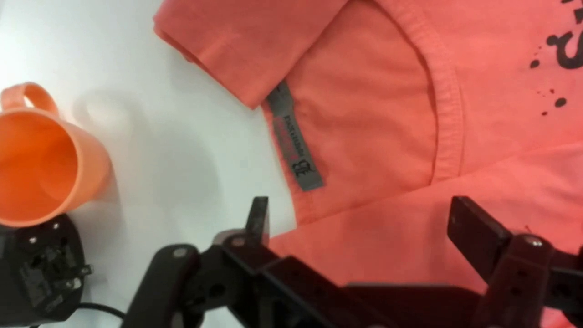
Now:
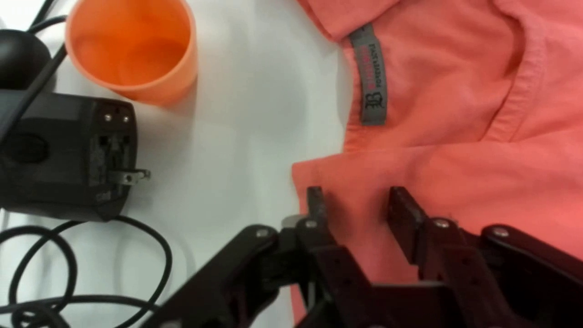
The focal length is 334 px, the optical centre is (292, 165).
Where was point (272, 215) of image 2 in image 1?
hidden
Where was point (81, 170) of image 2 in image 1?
[22, 296]
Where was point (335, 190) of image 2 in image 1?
hidden
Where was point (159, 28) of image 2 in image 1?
[60, 131]
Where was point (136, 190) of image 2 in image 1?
[92, 273]
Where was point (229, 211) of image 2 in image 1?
hidden
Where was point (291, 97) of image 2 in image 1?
[201, 166]
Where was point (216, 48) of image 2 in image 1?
[120, 133]
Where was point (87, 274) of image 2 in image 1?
out of view
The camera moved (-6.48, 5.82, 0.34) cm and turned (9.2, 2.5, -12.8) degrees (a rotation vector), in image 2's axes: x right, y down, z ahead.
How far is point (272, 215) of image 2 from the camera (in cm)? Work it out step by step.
Match in image 1: hidden, so can't triangulate
Depth ~ 18.9 cm
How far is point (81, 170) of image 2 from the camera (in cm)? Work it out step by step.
Match in image 1: (22, 296)
Lens distortion: small
With the camera's turn undone = (22, 296) rotated by (-9.2, -2.5, 12.8) degrees = (-54, 295)
Parallax in x = -54 - 81 = -135 px
Pixels from centre = -54 - 292 = -346 px
Depth = (focal length * move right - pixels from centre * move ahead) / parallax = (334 * (-6.48) - (-346) * 0.34) / (-135) = (-2164.32 - (-117.64)) / (-135) = -2046.68 / (-135) = 15.2 cm
